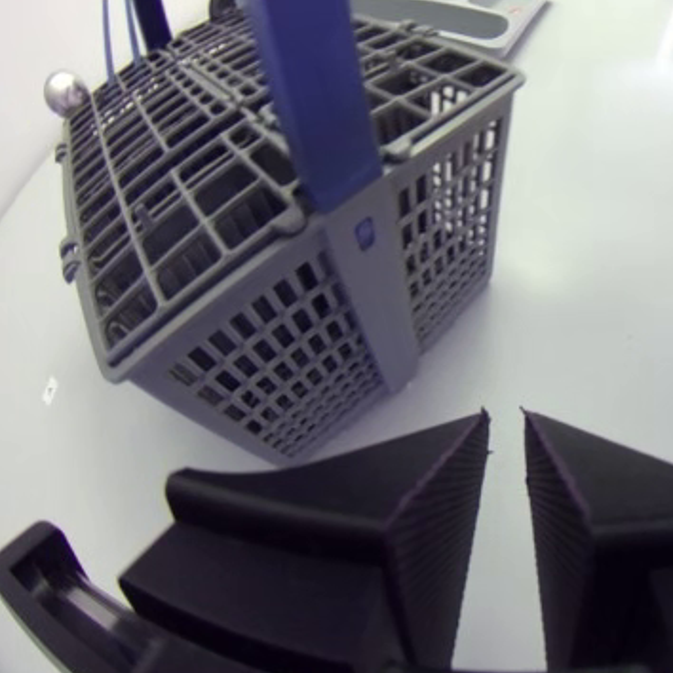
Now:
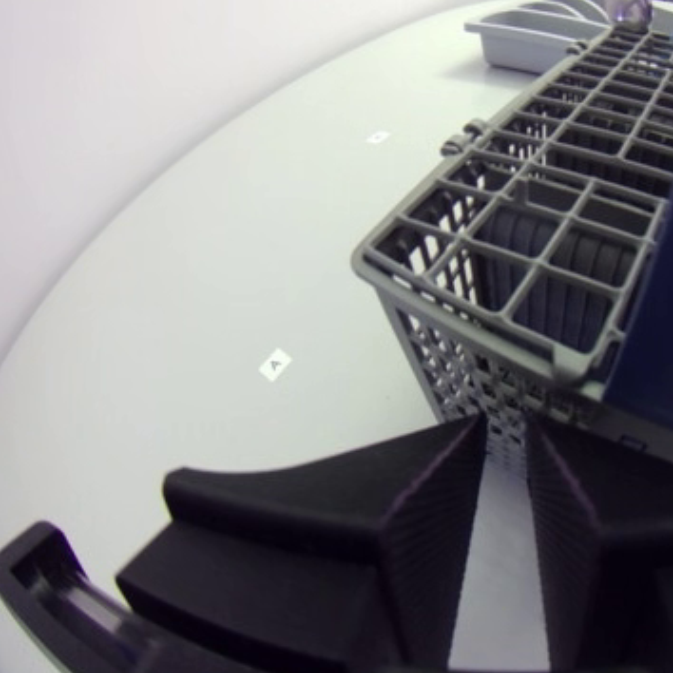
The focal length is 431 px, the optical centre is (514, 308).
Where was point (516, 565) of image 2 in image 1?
hidden
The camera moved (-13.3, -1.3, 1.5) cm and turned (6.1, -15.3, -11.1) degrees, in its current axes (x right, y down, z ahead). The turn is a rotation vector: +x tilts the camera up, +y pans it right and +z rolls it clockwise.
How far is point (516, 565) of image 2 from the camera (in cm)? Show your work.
In image 1: hidden, so can't triangulate
Depth ≈ 15.5 cm
